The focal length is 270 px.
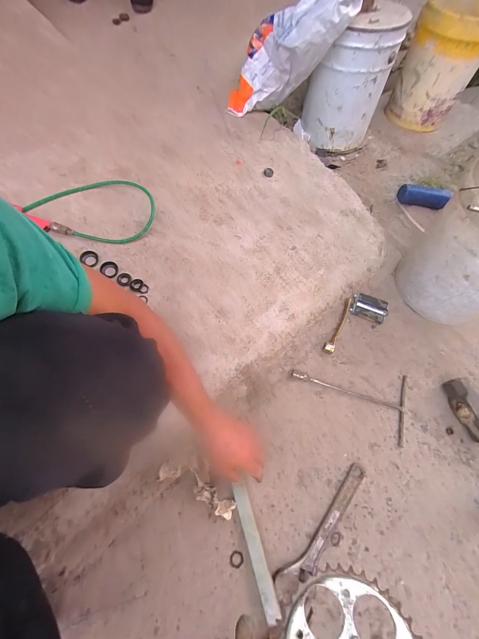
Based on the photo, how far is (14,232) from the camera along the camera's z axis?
0.738ft

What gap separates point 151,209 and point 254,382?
530mm

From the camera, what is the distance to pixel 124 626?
0.480 meters

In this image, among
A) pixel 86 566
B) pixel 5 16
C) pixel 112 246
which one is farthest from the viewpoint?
pixel 5 16

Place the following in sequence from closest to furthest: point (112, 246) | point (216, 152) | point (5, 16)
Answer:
point (112, 246), point (216, 152), point (5, 16)

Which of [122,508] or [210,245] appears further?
[210,245]

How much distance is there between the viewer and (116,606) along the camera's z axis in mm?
493

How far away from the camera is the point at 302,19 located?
30.23 inches

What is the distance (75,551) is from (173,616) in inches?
8.38

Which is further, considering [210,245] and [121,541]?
[210,245]

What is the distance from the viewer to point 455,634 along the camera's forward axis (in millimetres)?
484

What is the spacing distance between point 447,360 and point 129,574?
88.3 centimetres

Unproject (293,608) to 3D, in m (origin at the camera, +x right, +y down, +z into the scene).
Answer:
(0.055, 0.292, 0.277)

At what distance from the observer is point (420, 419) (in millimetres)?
666

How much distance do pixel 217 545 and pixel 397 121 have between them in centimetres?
173.6

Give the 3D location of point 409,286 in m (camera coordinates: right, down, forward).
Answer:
(0.494, -0.098, 0.790)

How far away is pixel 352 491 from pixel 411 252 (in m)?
0.678

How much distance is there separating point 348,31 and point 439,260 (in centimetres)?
71.8

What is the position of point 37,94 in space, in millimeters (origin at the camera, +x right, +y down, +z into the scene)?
(-681, -763, 941)

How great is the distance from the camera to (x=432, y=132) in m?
1.228

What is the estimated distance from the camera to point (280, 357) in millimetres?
726

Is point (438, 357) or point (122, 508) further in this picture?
point (438, 357)

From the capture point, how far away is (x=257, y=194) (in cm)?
85.0
